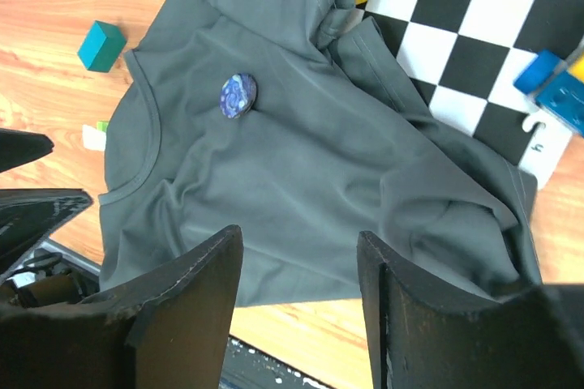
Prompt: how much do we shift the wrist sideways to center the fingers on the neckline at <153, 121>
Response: left by 0.157 m

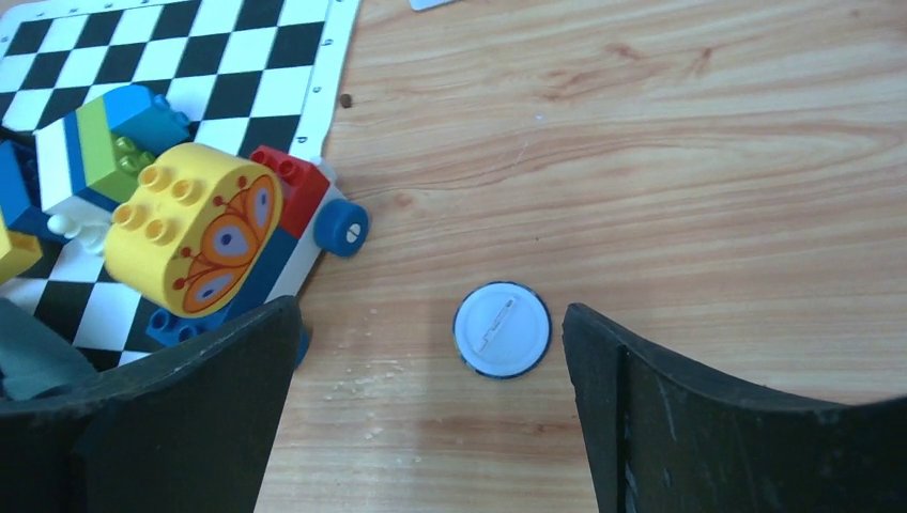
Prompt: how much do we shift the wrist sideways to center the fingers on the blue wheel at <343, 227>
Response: left by 0.043 m

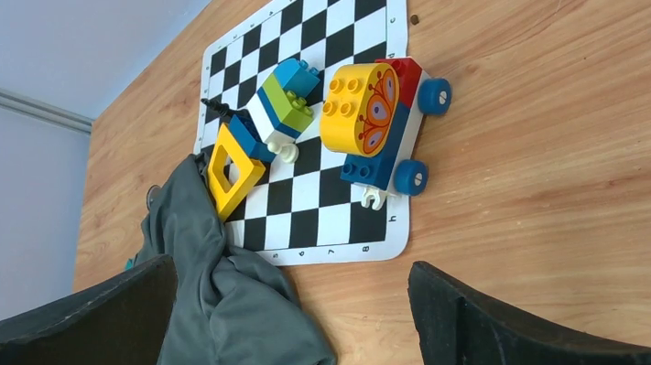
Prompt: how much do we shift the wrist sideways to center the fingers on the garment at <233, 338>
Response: left by 0.062 m

